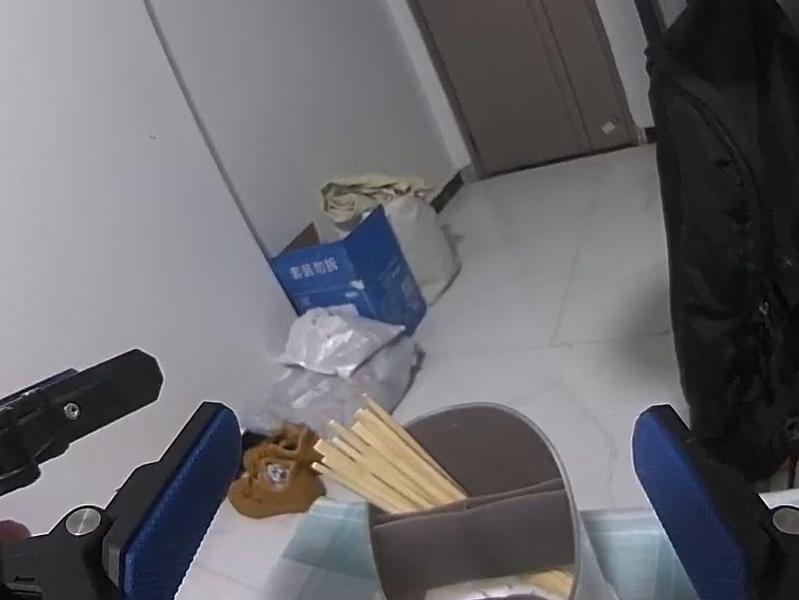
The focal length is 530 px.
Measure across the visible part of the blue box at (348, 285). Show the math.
Actual span ~ 35.9 cm
Edge pixels: (295, 310), (405, 260)
Span in the image = sqrt((405 - 295)**2 + (310 - 260)**2) = 121 px
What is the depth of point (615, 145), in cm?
237.5
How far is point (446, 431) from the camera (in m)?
0.274
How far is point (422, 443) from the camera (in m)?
0.276
